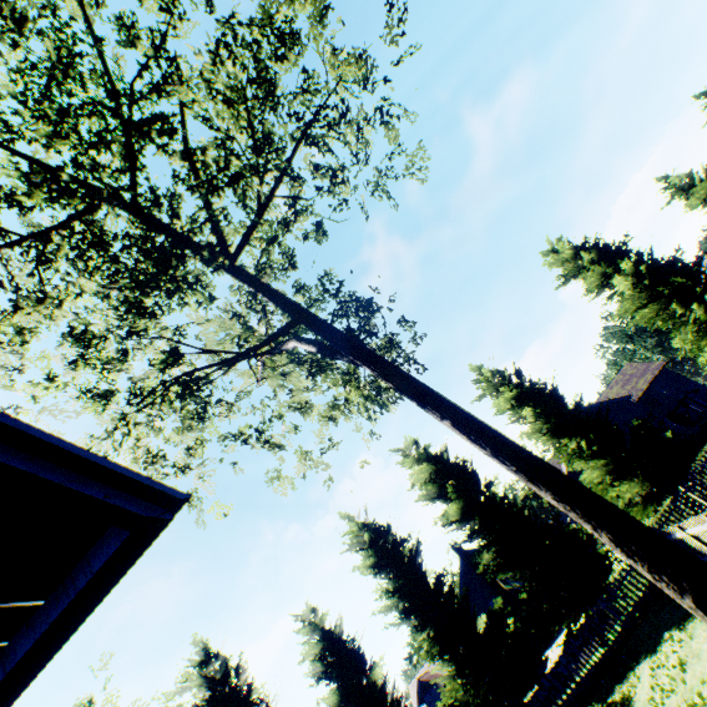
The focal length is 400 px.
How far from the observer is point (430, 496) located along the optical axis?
798 inches

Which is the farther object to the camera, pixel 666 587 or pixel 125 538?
pixel 666 587

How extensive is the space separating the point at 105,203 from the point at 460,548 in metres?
45.0

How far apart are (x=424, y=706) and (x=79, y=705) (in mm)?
31411

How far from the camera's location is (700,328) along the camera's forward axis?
1953cm

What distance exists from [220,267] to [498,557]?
17.1m

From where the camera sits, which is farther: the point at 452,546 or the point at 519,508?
the point at 452,546

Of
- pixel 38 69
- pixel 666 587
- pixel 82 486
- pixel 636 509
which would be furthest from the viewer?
pixel 636 509

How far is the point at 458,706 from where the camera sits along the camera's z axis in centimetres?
1560

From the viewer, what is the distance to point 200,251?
418 inches

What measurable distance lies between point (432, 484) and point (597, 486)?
805cm

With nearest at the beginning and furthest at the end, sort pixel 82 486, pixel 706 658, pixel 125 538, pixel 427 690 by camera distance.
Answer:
pixel 82 486
pixel 125 538
pixel 706 658
pixel 427 690

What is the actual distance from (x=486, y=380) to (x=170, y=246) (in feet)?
60.9

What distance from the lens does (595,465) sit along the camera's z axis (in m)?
19.1

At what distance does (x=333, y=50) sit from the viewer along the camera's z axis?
14231 mm

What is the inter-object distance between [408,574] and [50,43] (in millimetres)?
22595

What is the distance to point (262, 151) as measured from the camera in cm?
879

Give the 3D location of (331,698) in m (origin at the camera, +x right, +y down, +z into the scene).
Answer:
(-0.93, 15.23, 17.13)

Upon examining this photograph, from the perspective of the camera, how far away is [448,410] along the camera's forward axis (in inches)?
338

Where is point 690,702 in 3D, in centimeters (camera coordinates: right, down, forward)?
(601, 623, 662)

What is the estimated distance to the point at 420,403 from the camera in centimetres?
896

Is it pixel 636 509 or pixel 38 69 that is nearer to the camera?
pixel 38 69

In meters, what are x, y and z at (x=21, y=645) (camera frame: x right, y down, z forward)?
(-1.62, 1.44, 1.99)
